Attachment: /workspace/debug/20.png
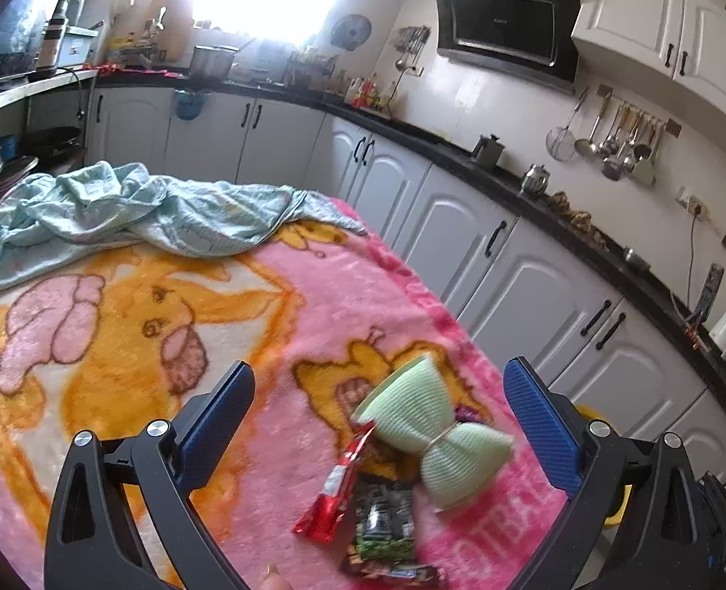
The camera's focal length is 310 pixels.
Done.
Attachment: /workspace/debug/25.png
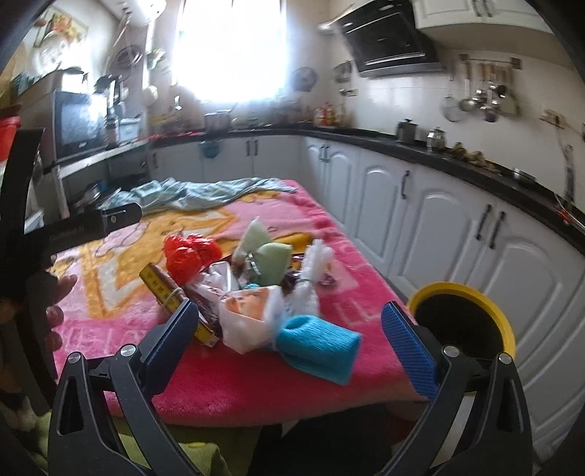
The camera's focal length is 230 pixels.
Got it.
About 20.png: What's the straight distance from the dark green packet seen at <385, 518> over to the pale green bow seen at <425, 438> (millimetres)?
around 76 mm
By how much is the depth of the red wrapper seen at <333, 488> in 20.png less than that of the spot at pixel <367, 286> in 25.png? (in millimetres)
153 mm
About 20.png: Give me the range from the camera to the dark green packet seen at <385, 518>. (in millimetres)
around 184 mm
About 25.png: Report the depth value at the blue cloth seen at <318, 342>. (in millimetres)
around 206 mm
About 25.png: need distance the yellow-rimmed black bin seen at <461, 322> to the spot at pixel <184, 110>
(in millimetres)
around 2425 mm
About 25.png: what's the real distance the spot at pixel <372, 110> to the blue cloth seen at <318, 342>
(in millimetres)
around 1979 mm
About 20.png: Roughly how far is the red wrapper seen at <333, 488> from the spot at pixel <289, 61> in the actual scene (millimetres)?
around 2195 mm
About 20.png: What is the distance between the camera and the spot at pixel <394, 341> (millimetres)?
around 380 mm
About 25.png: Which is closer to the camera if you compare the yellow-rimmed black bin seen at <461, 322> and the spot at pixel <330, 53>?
the yellow-rimmed black bin seen at <461, 322>
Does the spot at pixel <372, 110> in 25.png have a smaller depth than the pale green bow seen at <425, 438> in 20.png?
no
